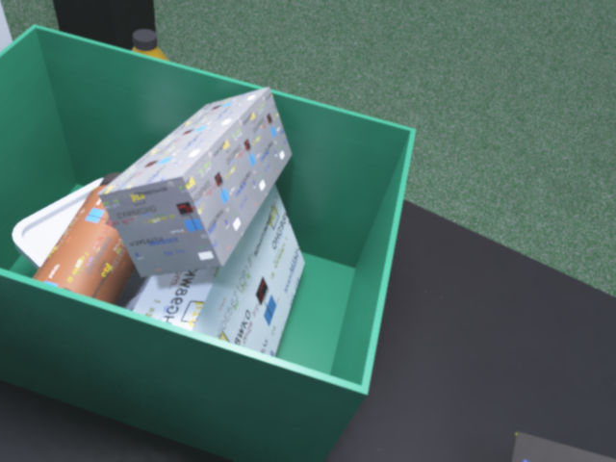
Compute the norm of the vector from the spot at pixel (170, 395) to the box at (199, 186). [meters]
0.17 metres.
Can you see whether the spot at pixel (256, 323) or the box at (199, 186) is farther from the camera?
The spot at pixel (256, 323).
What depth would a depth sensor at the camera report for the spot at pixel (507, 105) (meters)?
2.31 metres.
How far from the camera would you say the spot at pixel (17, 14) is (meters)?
2.19 metres.
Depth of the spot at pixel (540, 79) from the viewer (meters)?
2.49 metres.
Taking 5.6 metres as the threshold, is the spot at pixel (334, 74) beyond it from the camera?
No.
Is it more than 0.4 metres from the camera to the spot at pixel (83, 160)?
Yes.
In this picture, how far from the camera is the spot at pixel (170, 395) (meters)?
0.39 metres.
